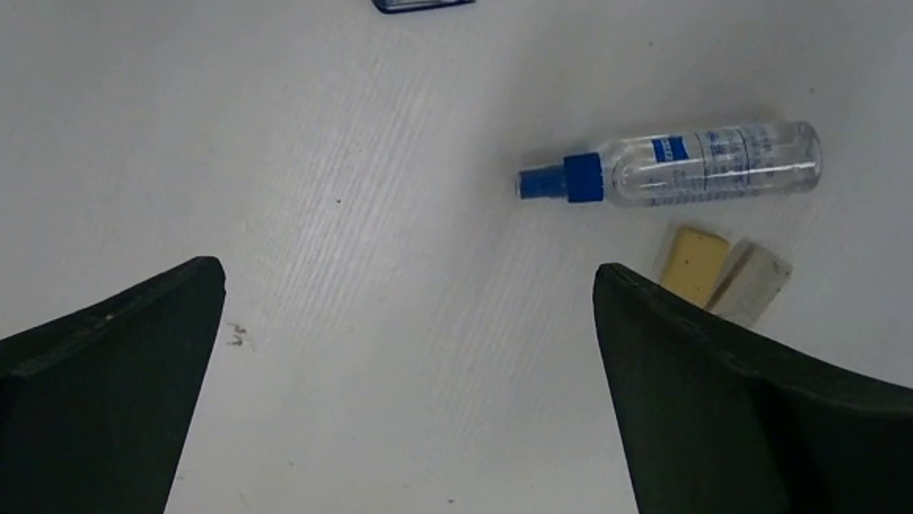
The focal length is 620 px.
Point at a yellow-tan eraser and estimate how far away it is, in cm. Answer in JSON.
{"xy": [696, 257], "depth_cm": 28.7}
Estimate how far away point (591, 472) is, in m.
0.33
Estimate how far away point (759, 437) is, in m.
0.07
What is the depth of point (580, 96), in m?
0.29
